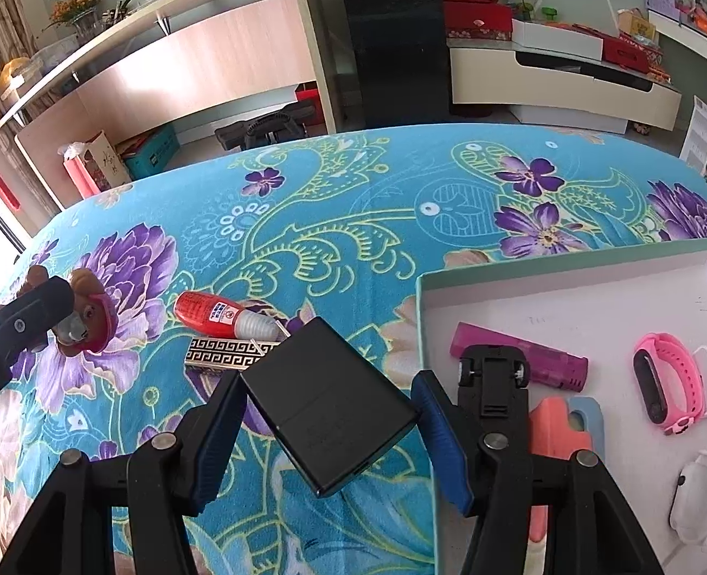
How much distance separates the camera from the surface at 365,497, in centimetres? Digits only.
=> 13.6
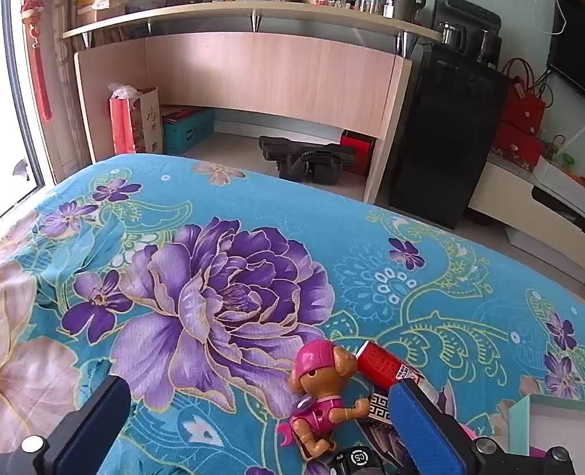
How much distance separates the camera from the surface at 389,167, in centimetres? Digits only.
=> 133.6
